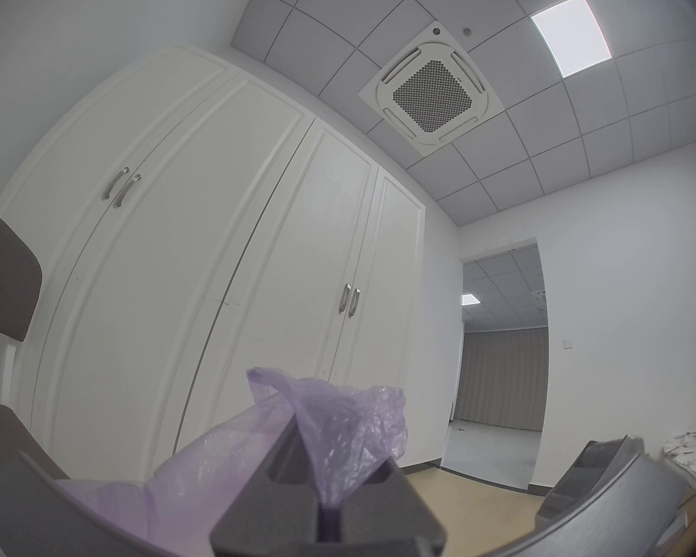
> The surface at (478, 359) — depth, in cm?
I'd estimate 602 cm.
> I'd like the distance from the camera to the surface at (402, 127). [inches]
Around 73 in.
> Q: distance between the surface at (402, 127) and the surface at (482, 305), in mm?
Just about 4554 mm.
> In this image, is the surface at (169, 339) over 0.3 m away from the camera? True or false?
true
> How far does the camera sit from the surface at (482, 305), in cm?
Roughly 494 cm from the viewpoint.
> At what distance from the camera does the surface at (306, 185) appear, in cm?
Estimated at 78 cm.
